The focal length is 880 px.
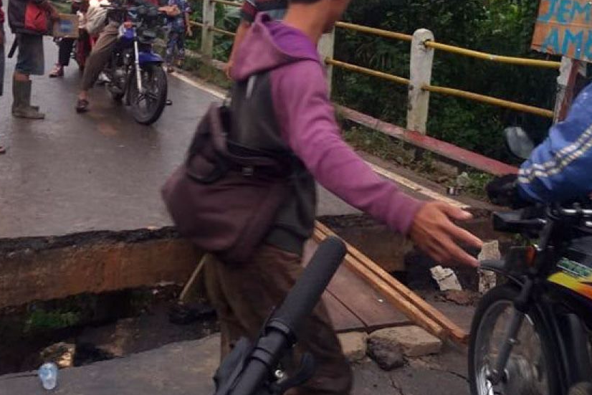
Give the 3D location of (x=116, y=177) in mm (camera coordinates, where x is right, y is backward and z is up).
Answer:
(-1322, -6465, 147)

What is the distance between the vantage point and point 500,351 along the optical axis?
3.20 m

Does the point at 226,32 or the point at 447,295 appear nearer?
the point at 447,295

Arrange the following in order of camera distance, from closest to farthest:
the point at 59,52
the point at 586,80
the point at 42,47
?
the point at 586,80 < the point at 42,47 < the point at 59,52

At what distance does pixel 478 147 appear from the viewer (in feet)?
37.3

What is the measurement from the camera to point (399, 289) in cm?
503

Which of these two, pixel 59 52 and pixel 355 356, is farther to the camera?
pixel 59 52

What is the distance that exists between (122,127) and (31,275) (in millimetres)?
3487

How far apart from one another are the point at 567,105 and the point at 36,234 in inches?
149

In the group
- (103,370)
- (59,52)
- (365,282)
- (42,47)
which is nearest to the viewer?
(103,370)

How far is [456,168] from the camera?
754 cm

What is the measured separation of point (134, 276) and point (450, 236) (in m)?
3.53

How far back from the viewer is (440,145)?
7.84 meters

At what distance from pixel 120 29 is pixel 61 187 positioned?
127 inches

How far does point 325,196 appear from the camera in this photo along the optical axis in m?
6.31

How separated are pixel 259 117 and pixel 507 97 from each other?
9.05 m

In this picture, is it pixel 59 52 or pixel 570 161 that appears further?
pixel 59 52

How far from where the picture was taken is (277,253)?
2545mm

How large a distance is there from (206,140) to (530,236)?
46.9 inches

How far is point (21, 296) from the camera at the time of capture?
16.4ft

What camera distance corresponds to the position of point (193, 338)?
16.8ft

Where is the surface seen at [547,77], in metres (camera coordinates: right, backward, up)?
(2.96, -10.51, 1.42)

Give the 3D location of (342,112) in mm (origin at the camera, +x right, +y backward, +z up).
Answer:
(473, -9059, 874)
